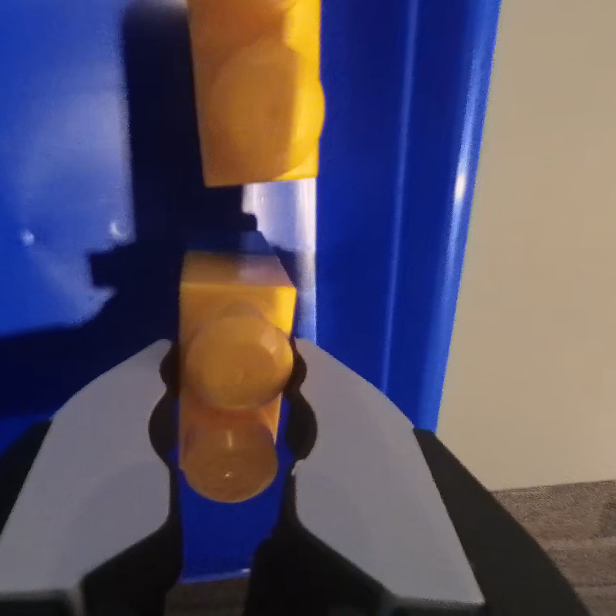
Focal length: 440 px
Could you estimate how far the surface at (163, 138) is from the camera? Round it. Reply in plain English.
I'd say 19 centimeters.

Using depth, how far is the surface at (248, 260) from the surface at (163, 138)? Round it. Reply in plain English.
About 8 centimeters, straight-line.

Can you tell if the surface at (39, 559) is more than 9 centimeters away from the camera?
nope

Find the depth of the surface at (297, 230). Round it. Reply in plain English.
Looks like 21 centimeters.

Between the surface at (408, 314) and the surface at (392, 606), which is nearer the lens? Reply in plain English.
Should be the surface at (392, 606).

